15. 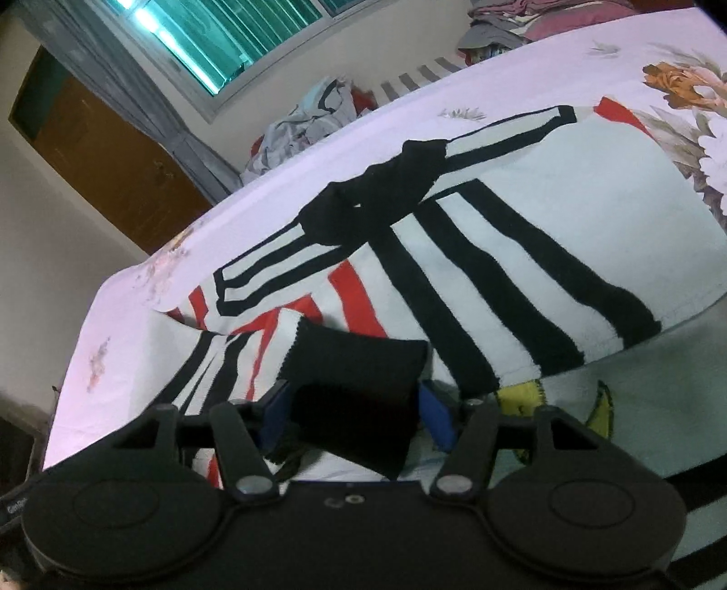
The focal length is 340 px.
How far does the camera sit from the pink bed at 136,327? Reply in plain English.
I'd say 46.8 centimeters.

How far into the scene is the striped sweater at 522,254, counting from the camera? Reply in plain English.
Close to 16.1 centimeters.

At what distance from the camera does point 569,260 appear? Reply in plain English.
Close to 14.3 centimeters.

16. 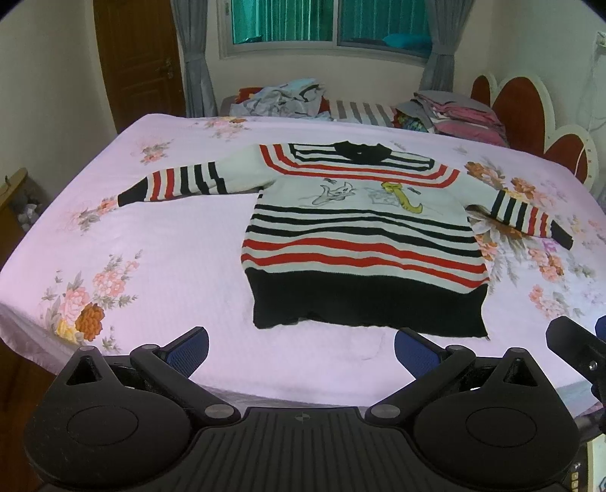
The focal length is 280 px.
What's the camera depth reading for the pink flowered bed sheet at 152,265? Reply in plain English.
Maybe 42.3 centimeters.

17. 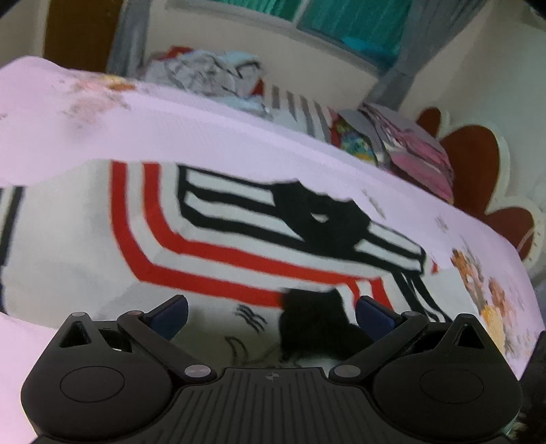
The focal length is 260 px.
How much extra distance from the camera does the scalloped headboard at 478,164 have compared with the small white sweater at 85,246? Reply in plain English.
The gap is 84.2 centimeters.

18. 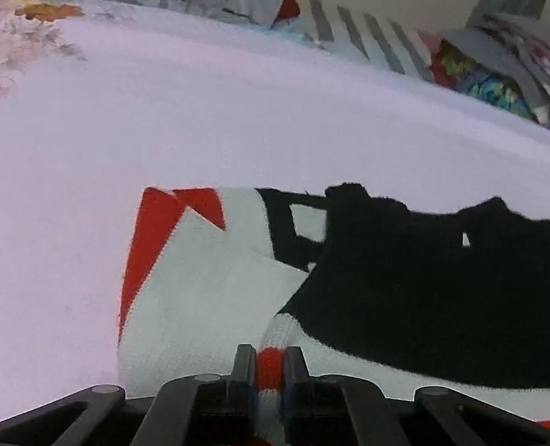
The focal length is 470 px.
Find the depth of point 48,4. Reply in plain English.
Maybe 34.8 centimeters.

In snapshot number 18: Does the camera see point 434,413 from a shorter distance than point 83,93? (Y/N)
Y.

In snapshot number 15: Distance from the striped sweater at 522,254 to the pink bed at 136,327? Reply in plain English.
My estimate is 54.6 centimeters.

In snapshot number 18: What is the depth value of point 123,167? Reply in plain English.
About 22.6 centimeters from the camera.

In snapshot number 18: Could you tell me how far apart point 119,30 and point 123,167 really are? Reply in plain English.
About 17.5 centimeters.

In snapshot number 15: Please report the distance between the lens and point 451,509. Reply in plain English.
Around 5.0 centimeters.

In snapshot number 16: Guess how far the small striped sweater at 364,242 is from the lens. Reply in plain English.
It's about 45.8 centimeters away.

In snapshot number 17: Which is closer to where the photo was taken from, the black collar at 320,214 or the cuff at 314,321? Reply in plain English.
The cuff.

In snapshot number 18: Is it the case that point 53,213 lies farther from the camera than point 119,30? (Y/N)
N.

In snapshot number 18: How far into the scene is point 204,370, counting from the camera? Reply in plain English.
I'd estimate 14.8 centimeters.

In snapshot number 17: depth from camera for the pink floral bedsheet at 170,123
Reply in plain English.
Maybe 34.0 centimeters.

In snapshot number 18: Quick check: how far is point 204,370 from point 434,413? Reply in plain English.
Best guess: 8.6 centimeters.

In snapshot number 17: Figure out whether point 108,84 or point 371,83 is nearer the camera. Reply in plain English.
Point 108,84, by the look of it.

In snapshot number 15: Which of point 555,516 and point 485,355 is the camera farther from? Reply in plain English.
Point 485,355, it's more distant.

